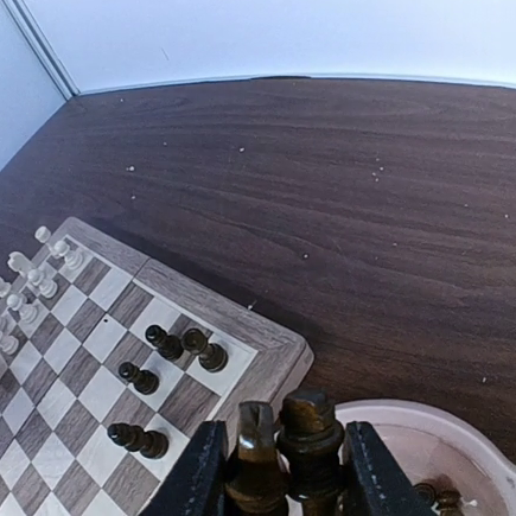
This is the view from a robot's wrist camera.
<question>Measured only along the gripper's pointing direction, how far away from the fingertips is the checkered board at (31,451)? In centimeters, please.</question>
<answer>7.0 cm</answer>
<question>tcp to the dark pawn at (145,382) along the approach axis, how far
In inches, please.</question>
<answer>3.9 in</answer>
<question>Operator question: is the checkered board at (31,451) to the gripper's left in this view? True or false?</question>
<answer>True</answer>
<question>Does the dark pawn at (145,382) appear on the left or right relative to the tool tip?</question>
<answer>Left</answer>
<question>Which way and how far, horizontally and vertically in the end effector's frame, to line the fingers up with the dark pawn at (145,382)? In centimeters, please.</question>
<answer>8.1 cm to the left, then 8.4 cm down</answer>
